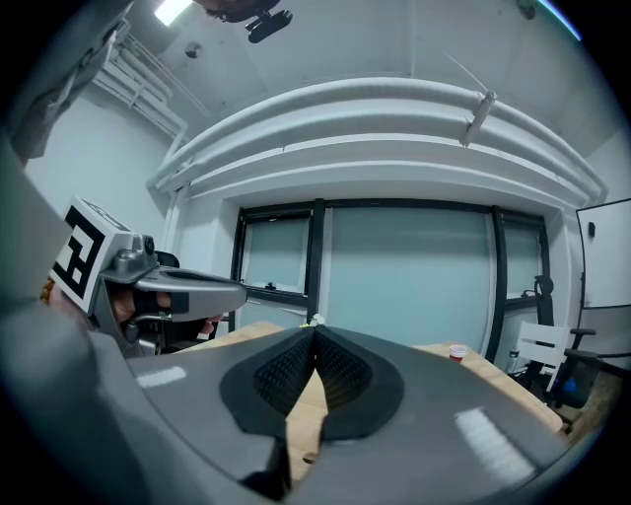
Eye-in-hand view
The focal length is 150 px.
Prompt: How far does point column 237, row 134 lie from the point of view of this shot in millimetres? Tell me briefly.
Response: It's about 835 mm away.

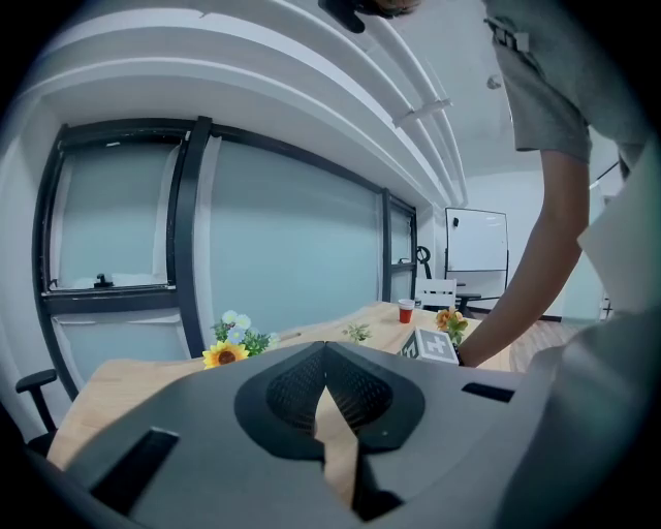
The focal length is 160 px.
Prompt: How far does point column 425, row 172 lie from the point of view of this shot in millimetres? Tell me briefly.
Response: It's about 1419 mm away.

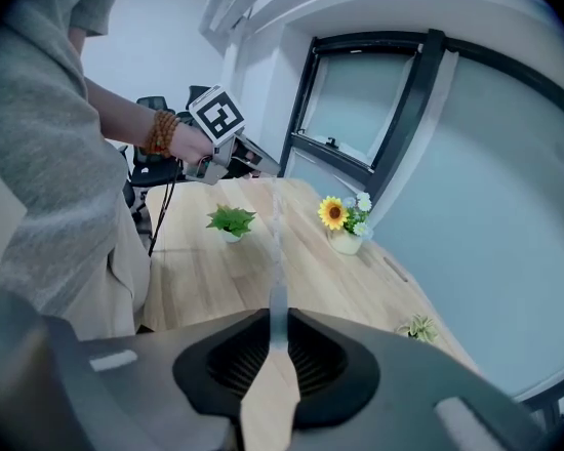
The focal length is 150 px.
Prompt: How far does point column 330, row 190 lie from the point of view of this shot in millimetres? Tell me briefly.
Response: It's about 1127 mm away.

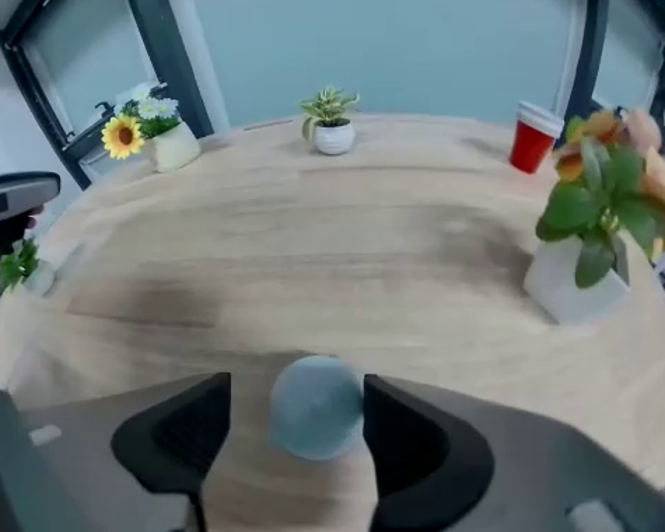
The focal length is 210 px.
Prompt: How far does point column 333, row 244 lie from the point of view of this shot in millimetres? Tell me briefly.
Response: It's about 186 mm away.

